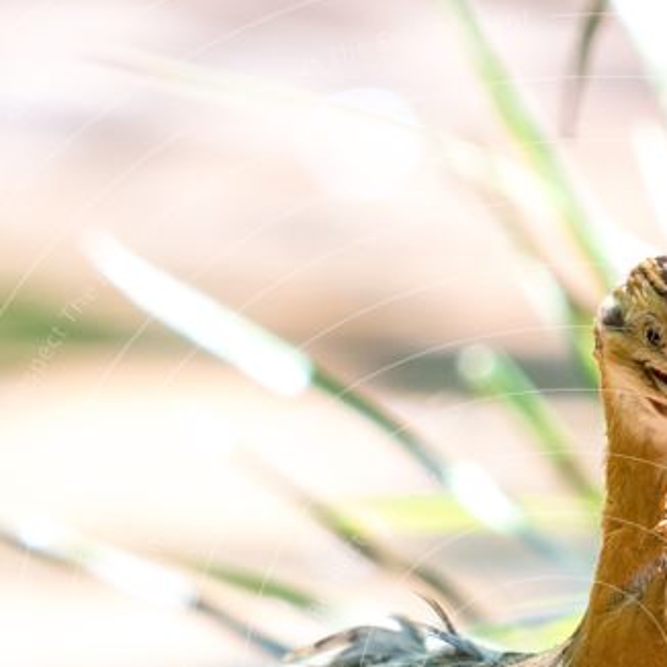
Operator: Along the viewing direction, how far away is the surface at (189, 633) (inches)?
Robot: 31.6 in
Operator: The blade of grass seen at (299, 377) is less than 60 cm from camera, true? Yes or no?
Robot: no
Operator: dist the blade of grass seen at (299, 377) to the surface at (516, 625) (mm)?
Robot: 83 mm
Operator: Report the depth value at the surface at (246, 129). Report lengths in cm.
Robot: 84.0 cm
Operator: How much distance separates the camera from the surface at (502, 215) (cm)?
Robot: 83.7 cm
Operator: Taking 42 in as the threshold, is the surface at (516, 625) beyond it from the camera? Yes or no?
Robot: no
